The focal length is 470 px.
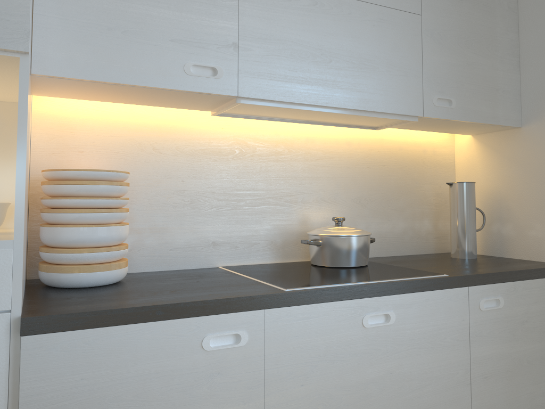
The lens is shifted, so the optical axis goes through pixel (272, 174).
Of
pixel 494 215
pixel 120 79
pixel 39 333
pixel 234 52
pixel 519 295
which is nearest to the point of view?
pixel 39 333

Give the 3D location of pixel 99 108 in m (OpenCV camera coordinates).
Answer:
(-0.63, -0.24, 1.71)

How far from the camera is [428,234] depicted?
2384 mm

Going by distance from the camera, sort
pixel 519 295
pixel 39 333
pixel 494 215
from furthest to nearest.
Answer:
1. pixel 494 215
2. pixel 519 295
3. pixel 39 333

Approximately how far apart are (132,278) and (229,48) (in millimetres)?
830

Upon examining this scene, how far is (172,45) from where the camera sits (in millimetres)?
1439

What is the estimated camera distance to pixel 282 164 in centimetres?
203

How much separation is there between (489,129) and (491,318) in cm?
91

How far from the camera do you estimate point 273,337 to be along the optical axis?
132 centimetres

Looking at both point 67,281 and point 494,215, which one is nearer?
point 67,281

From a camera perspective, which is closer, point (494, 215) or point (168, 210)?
point (168, 210)

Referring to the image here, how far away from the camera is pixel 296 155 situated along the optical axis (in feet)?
6.77

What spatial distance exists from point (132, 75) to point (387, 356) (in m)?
1.17

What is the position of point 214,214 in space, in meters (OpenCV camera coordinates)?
(-0.23, 0.16, 1.88)

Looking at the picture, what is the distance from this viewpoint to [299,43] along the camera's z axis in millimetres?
1644

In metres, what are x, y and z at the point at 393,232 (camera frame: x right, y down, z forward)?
(0.59, 0.28, 2.28)

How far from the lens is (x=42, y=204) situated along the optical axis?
1.46 meters

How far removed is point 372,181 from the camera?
224cm

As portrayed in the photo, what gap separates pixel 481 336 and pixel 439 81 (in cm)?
99

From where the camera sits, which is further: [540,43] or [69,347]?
[540,43]

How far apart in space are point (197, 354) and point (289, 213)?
908 mm

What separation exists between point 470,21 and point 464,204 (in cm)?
81

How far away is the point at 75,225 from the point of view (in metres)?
1.41
